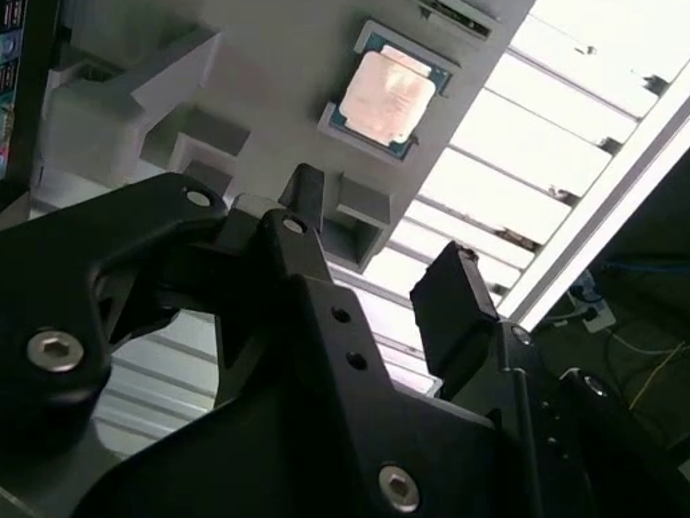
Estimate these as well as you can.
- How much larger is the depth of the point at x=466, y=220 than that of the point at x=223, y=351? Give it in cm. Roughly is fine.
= 24
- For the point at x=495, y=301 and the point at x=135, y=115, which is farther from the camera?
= point at x=495, y=301
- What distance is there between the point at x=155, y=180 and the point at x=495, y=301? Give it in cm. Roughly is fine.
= 32
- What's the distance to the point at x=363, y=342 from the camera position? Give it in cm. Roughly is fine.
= 8
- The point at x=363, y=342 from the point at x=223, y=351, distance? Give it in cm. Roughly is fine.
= 3
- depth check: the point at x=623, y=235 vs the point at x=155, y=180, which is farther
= point at x=623, y=235
